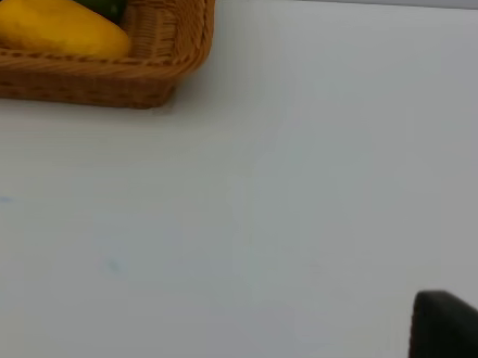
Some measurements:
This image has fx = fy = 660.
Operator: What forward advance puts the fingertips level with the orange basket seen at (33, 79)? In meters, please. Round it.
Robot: Around 0.42 m forward.
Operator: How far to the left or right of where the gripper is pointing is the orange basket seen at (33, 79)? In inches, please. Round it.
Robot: 4 in left or so.
